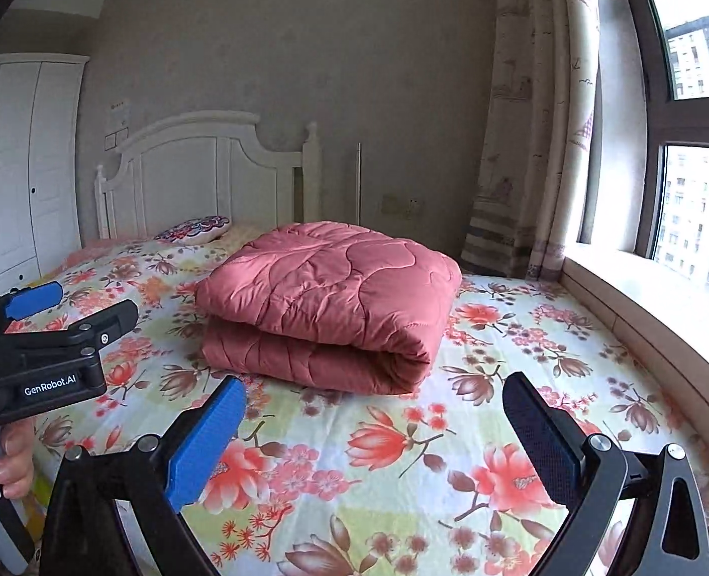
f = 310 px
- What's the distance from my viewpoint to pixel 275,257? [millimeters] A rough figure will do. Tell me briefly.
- Roughly 318 millimetres.
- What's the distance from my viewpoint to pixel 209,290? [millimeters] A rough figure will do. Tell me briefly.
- Roughly 267 millimetres.
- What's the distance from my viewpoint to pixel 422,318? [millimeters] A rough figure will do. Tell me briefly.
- Roughly 251 millimetres.
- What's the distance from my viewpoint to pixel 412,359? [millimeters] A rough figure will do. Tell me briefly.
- Roughly 242 millimetres.
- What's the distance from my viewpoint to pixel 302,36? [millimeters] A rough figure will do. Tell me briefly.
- Roughly 1043 millimetres.
